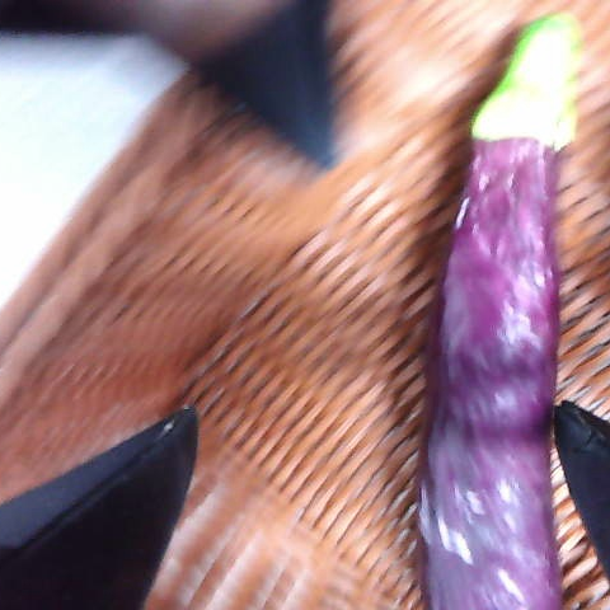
In the gripper's frame, what is the left/right and up/down move toward the eggplant at [501, 383] in inches? Use signs: + is left and down.
Answer: (-1.0, -0.5)
Give me the depth of the eggplant at [501, 383]. In inches, please.
Answer: 4.8
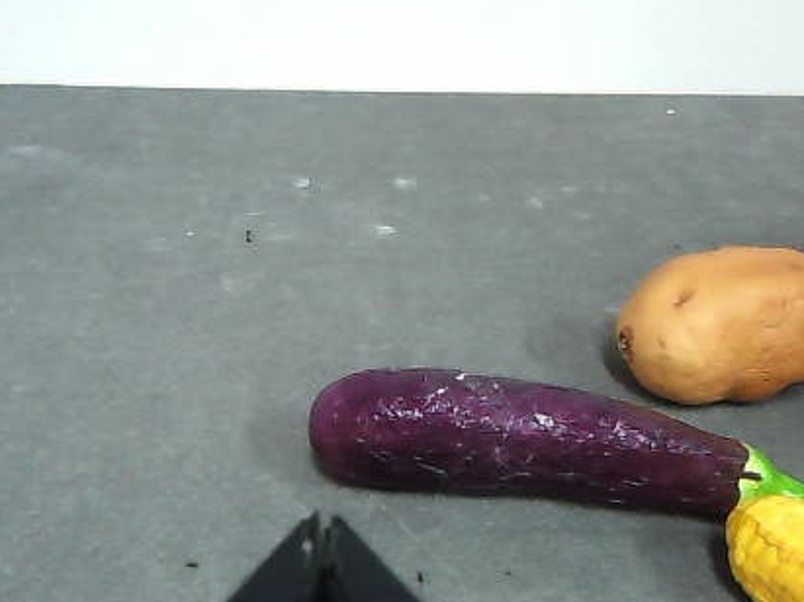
Give me the depth of the purple eggplant at [525, 440]. In inches, please.
Answer: 11.6
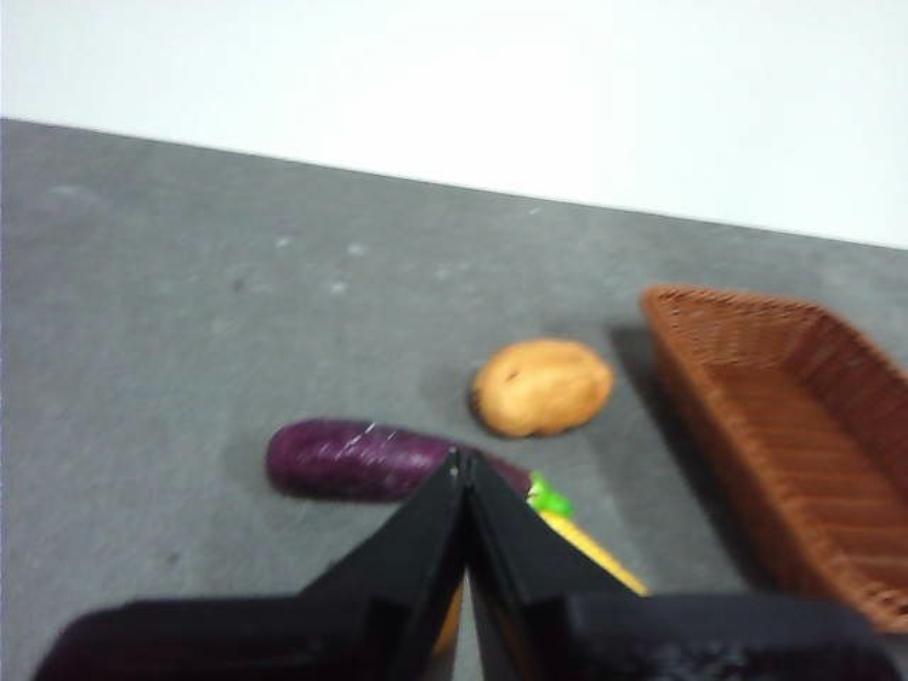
Give me the depth of the eggplant at [371, 460]. In inches, please.
Answer: 13.3
